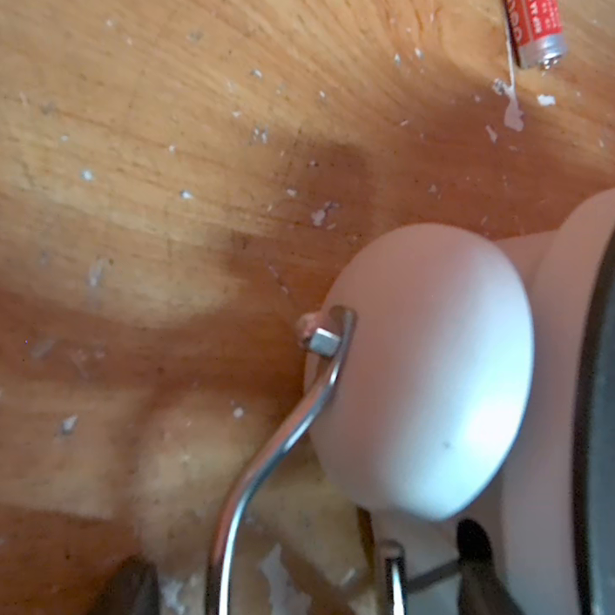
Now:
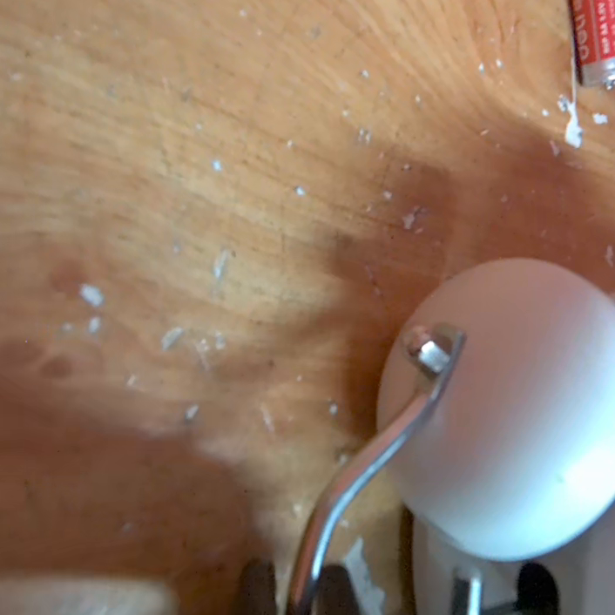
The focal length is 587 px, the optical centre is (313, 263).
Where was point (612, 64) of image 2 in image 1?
[547, 43]
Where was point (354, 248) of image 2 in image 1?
[253, 248]
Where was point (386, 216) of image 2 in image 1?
[291, 214]
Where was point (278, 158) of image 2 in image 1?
[159, 164]
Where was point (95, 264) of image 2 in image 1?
out of view
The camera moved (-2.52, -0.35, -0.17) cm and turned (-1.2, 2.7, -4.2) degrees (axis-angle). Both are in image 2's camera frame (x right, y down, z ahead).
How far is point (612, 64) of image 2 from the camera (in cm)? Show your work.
Match in image 1: (547, 43)
Lens distortion: small, but non-square pixels can throw off triangulation
Estimated depth ≈ 17.8 cm
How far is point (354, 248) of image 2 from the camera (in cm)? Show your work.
Match in image 1: (253, 248)
Lens distortion: small
Without the rotation = (253, 248) rotated by (1.2, -2.7, 4.2) degrees = (227, 230)
Shift in x = 227 - 354 = -127 px
Pixels from centre = 227 - 313 = -86 px
Depth = (focal length * move right - pixels from centre * move ahead) / shift = (587 * (-2.52) - (-86) * (-0.17)) / (-127) = (-1479.24 - 14.62) / (-127) = -1493.86 / (-127) = 11.8 cm
